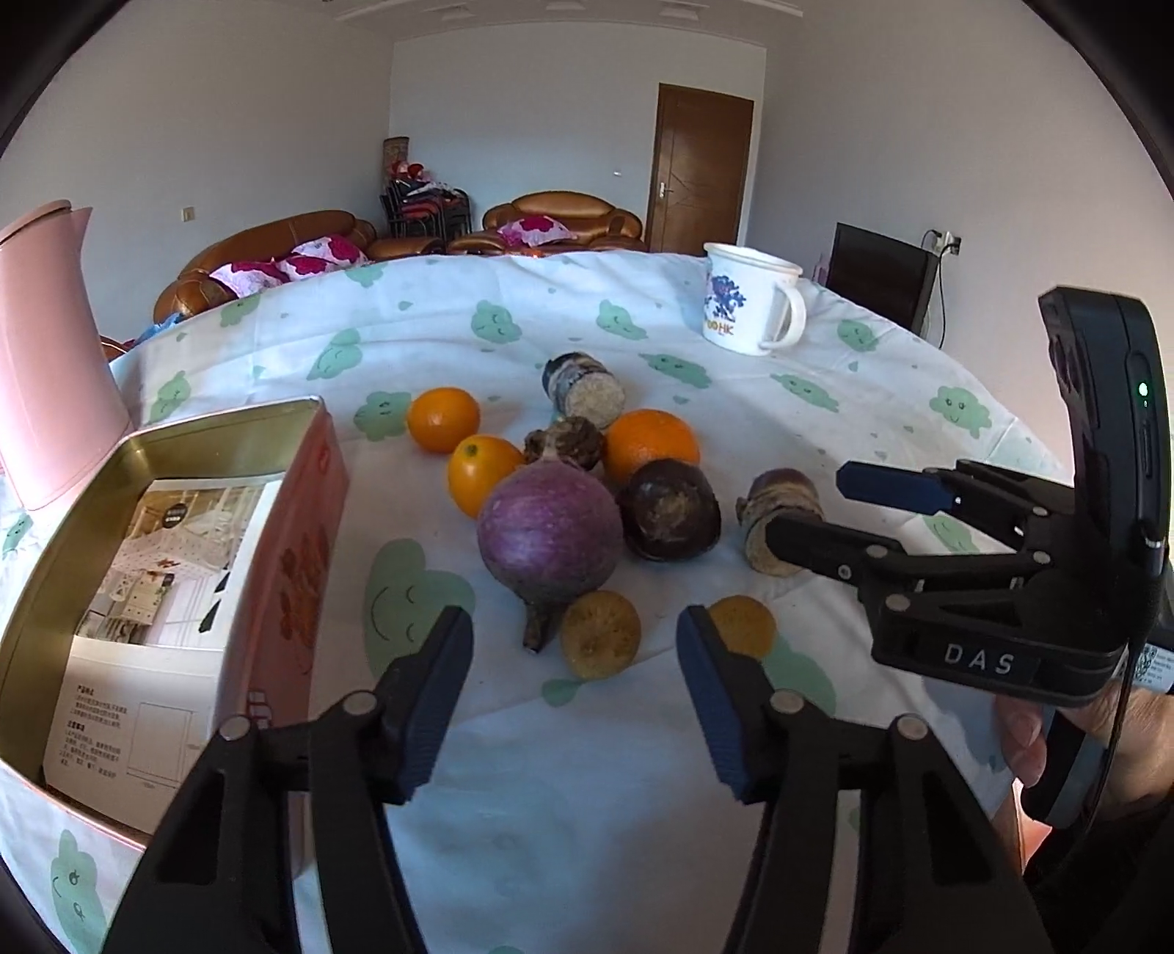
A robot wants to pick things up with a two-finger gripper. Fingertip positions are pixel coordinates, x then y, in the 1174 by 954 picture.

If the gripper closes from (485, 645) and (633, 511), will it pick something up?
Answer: Yes

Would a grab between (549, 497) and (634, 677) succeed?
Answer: Yes

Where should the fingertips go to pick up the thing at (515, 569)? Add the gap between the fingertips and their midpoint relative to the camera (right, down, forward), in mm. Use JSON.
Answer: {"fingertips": [[503, 623], [632, 533]], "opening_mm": 62, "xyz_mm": [0, 25, 152]}

